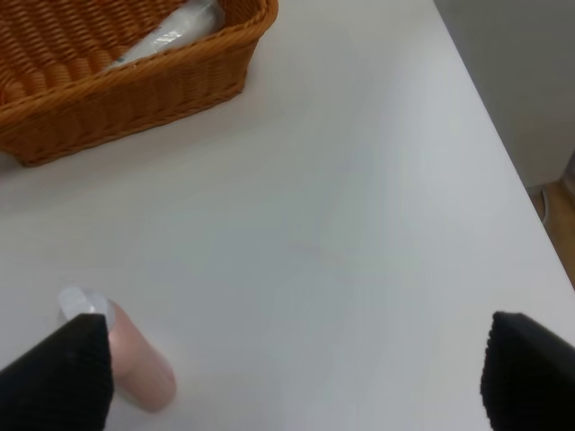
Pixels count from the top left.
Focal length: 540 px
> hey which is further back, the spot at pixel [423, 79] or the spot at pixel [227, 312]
The spot at pixel [423, 79]
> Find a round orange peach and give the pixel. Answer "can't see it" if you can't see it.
can't see it
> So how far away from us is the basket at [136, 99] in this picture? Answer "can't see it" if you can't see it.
45.3cm
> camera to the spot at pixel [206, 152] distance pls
48.9cm
